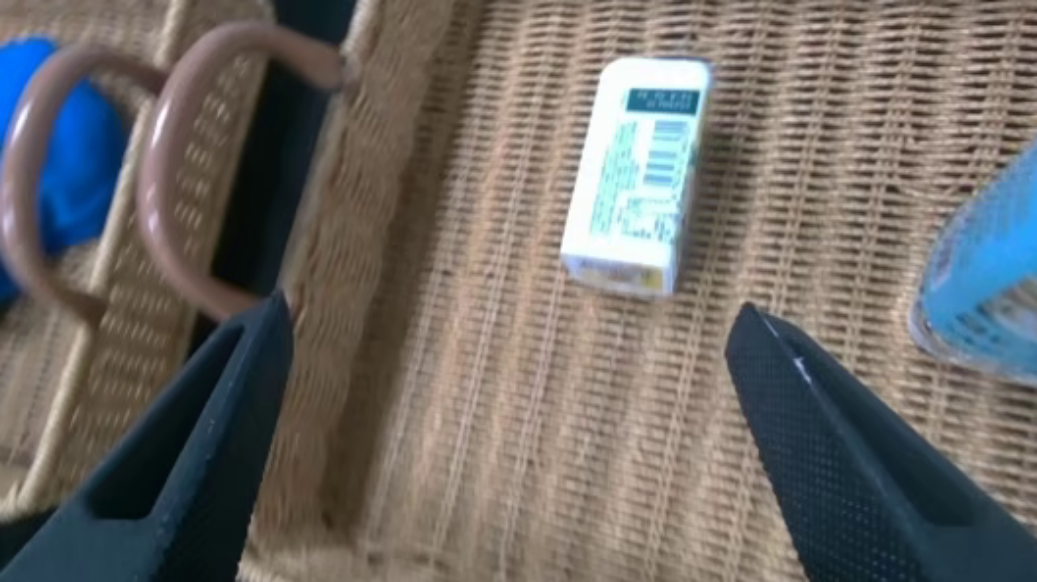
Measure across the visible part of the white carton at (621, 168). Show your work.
Real size ≈ 4.1 cm
Endpoints: (580, 161), (690, 181)
Size in pixels = √((690 - 580)² + (181 - 161)²) = 112 px
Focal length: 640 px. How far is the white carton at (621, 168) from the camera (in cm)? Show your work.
Depth = focal length · real size / size in pixels = 640 · 4.1 / 112 = 23.4 cm
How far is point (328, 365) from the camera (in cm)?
28.3
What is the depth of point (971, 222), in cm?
18.9
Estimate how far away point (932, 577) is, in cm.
7.4
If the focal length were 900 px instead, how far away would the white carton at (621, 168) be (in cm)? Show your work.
Depth = focal length · real size / size in pixels = 900 · 4.1 / 112 = 32.9 cm
